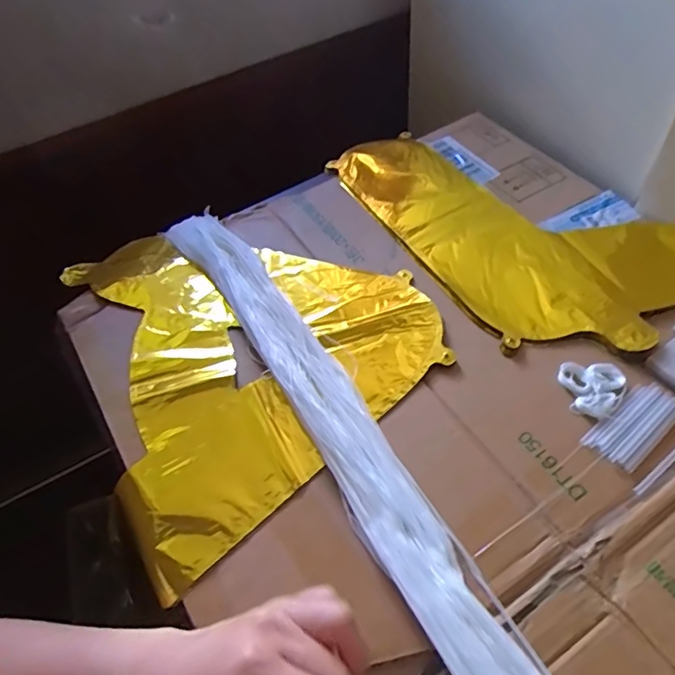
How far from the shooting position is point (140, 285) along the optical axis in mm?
590

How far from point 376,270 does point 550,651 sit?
1.172 ft

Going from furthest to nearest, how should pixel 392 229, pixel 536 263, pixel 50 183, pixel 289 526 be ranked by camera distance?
pixel 50 183
pixel 392 229
pixel 536 263
pixel 289 526

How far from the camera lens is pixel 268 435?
1.572 ft

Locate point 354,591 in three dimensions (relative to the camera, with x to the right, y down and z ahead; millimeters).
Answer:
(12, 177, 384)

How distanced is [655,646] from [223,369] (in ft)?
1.26

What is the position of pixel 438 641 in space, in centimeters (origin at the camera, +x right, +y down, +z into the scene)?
(6.5, 19.6, 35.5)

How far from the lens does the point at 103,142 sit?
0.92 meters

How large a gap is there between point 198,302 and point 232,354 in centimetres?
8.1

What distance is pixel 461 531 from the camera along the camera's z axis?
1.326 feet

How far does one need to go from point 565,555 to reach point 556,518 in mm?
26

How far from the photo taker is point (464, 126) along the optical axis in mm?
734

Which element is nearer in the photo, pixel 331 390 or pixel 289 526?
pixel 289 526

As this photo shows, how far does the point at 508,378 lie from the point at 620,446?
0.10 metres

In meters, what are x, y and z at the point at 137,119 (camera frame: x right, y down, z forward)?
(-0.331, -0.361, 0.915)

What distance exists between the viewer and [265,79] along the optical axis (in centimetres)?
98.0

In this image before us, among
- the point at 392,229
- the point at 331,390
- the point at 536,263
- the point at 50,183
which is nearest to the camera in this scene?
the point at 331,390

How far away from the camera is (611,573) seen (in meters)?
0.38

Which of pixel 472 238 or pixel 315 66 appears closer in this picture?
pixel 472 238

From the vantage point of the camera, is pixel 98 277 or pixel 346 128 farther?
pixel 346 128

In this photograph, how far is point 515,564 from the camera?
1.285 ft

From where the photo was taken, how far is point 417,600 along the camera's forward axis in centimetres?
37.0

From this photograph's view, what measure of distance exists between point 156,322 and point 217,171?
0.61 m
